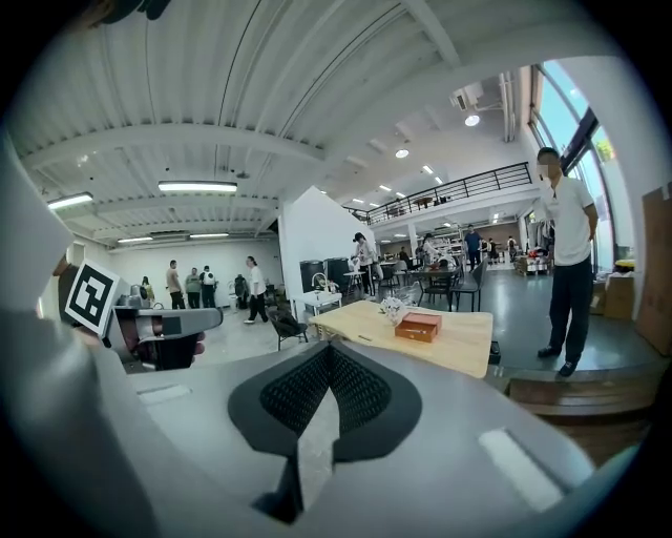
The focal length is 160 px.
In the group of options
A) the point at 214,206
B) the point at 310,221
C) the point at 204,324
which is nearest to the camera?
the point at 204,324

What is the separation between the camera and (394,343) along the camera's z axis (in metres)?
0.849

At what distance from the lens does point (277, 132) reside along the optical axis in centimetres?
150.5

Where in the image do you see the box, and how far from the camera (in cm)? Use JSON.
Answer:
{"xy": [419, 328], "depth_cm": 90.7}

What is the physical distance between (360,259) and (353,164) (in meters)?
5.917

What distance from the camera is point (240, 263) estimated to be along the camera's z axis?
4966mm

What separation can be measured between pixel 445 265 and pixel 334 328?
7.575 feet

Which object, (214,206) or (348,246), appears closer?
(214,206)

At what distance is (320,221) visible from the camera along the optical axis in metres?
4.284

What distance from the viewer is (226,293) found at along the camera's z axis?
4683 millimetres

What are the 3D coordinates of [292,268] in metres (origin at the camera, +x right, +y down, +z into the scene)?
(-0.881, 0.088, 3.291)

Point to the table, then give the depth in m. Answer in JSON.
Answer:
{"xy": [461, 342], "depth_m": 0.691}

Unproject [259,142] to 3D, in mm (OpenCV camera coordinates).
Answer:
(-838, -1378, 1437)

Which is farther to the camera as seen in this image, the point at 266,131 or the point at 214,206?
the point at 214,206

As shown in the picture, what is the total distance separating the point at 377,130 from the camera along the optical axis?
1369mm

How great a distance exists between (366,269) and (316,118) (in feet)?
8.963

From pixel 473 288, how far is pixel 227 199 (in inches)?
175.51

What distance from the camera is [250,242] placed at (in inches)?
202.78

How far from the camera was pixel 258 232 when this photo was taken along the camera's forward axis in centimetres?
512.4
